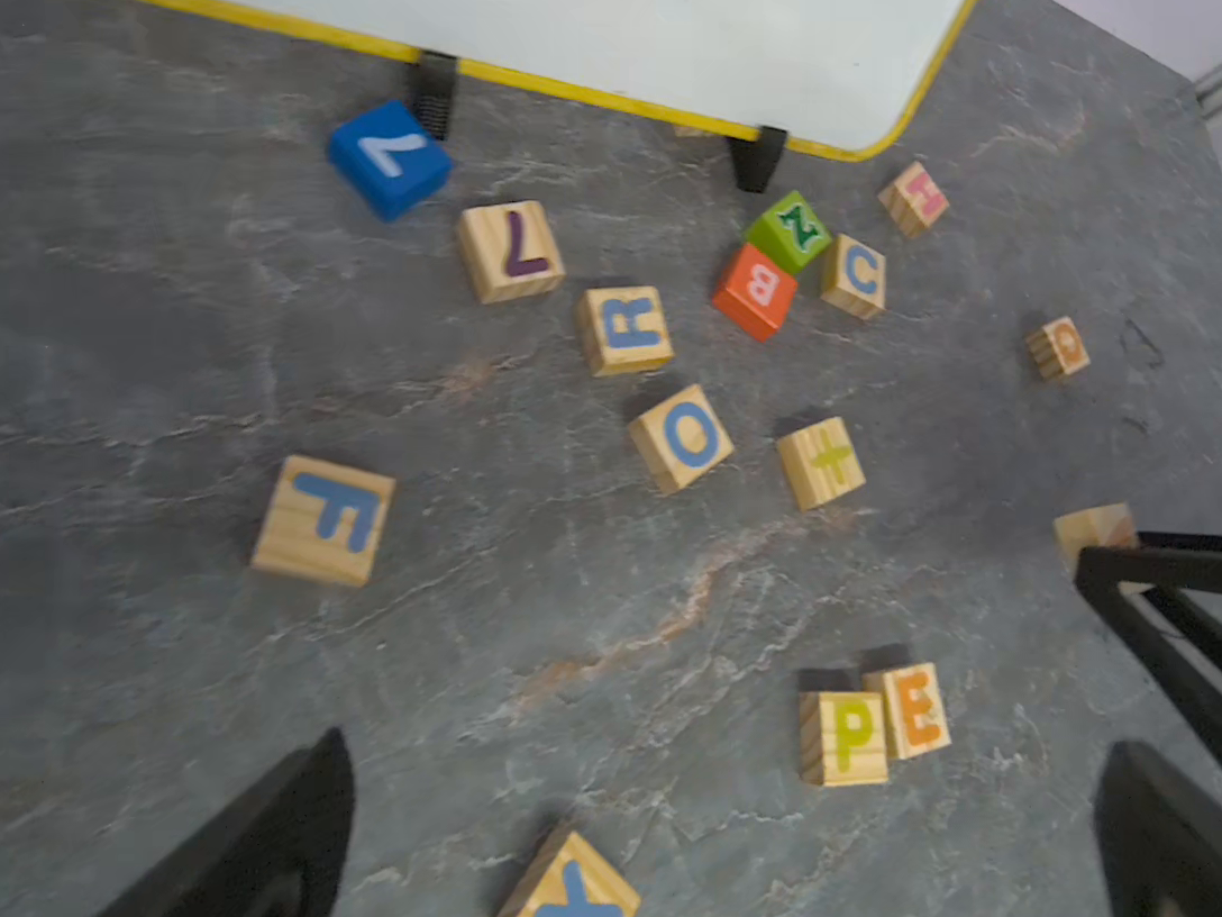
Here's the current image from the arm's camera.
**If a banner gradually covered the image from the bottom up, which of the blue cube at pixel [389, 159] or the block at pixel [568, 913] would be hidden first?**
the block

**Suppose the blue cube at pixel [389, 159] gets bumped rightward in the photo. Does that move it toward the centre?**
yes

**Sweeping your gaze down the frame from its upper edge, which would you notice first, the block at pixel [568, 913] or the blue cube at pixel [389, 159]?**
the blue cube

